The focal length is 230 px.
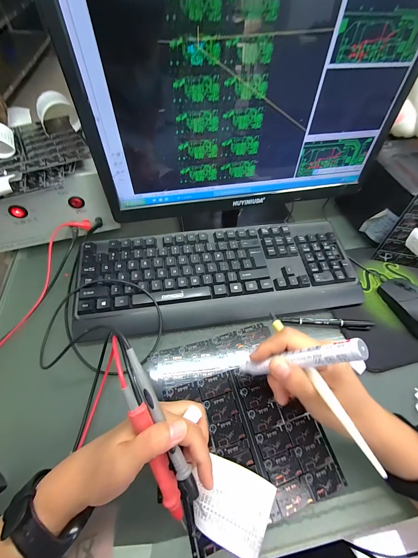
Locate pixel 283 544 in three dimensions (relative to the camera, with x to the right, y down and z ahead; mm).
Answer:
(74, 266, 235)

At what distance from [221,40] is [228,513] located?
461 millimetres

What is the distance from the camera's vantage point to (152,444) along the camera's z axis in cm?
17.6

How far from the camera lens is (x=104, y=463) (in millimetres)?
182

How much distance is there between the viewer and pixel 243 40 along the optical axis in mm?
253

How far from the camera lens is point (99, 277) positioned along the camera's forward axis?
0.344 metres

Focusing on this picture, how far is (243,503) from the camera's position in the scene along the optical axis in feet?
0.699

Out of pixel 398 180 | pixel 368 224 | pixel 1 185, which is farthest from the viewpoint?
pixel 368 224

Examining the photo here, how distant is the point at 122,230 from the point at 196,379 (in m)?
0.310

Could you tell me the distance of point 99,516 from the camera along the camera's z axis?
0.239m

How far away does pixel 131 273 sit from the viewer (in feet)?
1.145

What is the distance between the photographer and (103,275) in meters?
0.347

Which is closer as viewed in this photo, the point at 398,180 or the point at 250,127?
the point at 250,127

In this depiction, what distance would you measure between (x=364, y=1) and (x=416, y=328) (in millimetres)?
412

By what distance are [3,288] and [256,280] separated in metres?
0.391

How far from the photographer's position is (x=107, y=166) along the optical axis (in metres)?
0.314

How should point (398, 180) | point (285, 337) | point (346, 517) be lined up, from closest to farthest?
point (285, 337)
point (346, 517)
point (398, 180)

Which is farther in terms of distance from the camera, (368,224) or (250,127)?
(368,224)

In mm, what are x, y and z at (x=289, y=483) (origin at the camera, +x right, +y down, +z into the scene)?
(83, 211, 242)

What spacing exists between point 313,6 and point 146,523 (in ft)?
1.822

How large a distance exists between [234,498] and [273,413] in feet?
0.290

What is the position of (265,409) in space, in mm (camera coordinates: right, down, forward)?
(66, 152, 273)
